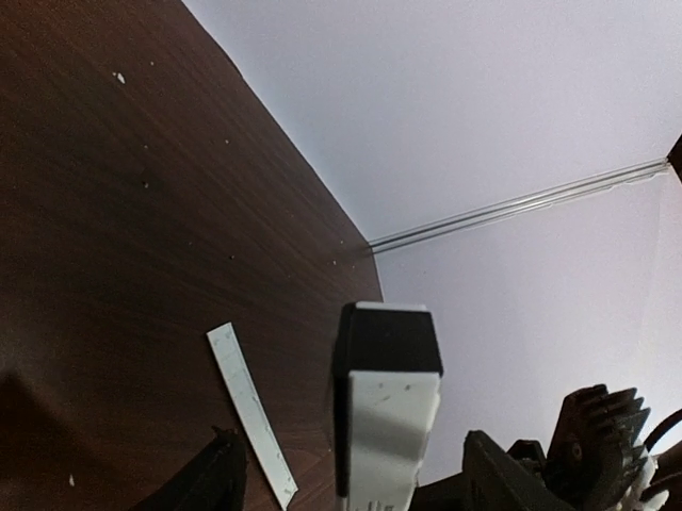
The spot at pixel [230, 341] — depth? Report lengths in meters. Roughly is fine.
0.24

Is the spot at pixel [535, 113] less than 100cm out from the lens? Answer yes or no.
Yes.

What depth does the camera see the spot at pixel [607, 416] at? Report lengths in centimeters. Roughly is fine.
9

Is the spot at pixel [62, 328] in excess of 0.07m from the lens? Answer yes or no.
Yes.

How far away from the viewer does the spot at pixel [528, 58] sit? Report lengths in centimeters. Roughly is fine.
45

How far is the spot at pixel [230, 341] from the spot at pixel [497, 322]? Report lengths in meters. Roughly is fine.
0.72

